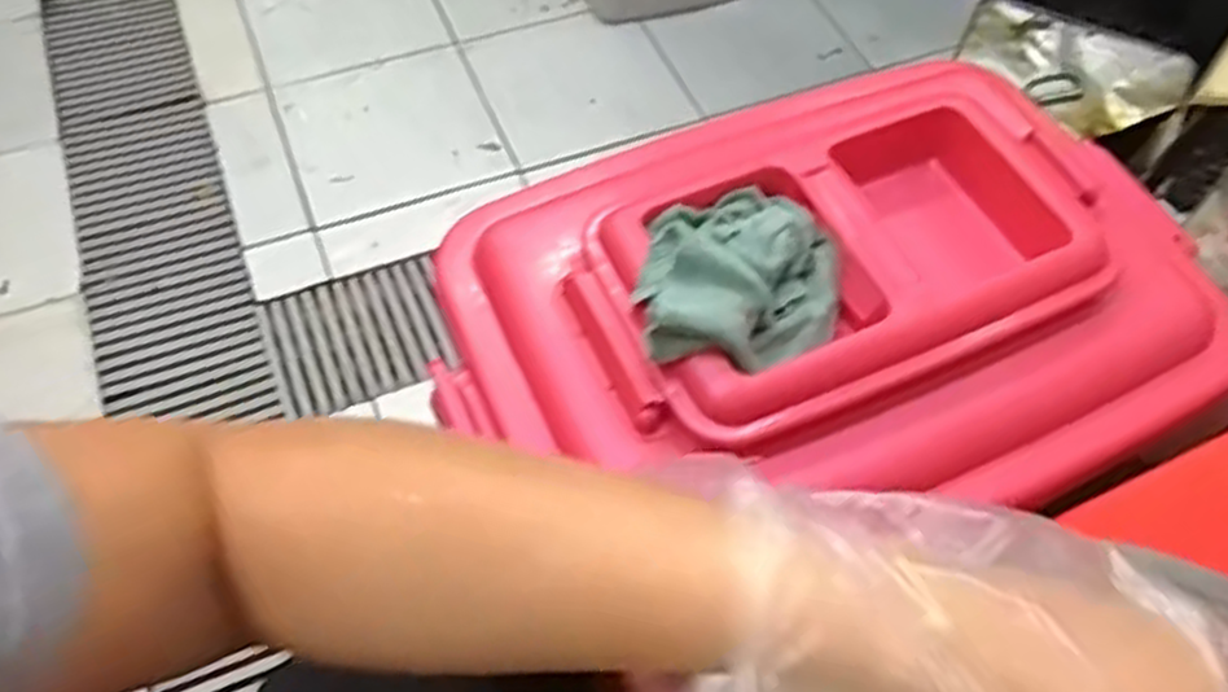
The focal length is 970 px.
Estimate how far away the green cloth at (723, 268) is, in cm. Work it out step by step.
Edge pixels: (630, 295), (840, 295)
True span ≈ 11.7 cm
Apparent span = 840 - 630 = 210 px
Depth = focal length · true span / apparent span = 970 · 11.7 / 210 = 54.0 cm
